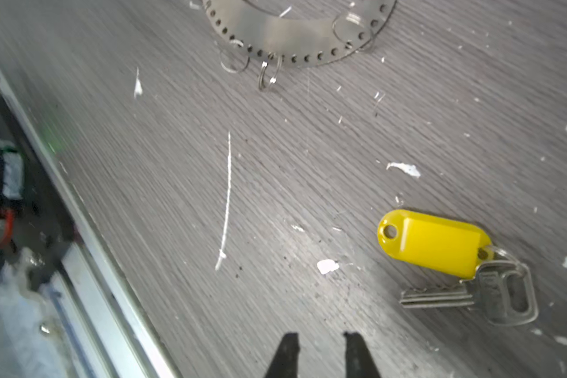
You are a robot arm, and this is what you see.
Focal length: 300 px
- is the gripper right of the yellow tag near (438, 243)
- Nope.
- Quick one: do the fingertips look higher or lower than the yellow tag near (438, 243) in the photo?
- Lower.
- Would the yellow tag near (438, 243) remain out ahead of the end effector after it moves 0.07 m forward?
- Nope.
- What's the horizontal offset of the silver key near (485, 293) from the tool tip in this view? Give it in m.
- Right 0.07 m.
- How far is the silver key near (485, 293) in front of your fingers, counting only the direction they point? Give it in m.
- 0.03 m.
